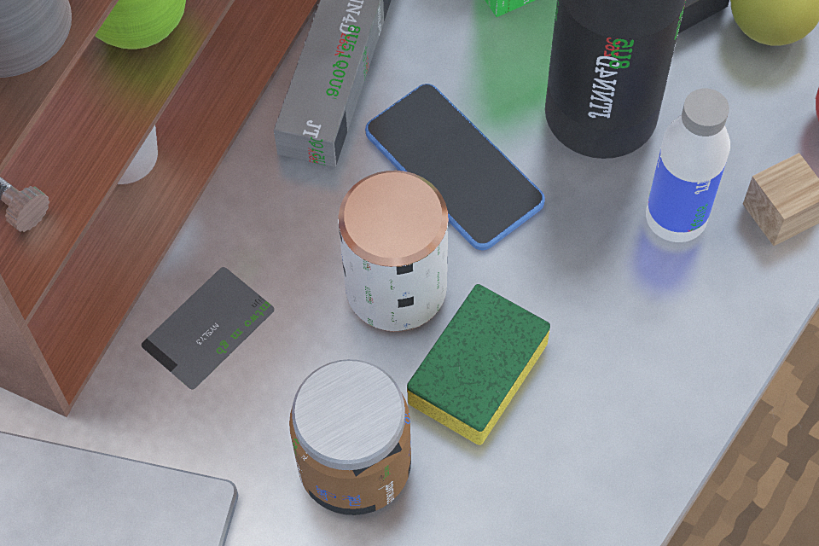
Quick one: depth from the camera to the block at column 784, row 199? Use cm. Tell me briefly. Maybe 116.1cm.
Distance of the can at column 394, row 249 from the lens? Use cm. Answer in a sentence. That's 106.8cm.
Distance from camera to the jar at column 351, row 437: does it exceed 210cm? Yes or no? No
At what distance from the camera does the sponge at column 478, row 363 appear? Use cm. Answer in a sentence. It's about 111.4cm away.
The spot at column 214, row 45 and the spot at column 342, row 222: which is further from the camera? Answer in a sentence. That's the spot at column 214, row 45.
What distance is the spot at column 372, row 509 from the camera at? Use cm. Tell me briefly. Around 108.9cm.
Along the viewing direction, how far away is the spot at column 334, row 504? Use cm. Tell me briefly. Roughly 107.9cm from the viewpoint.
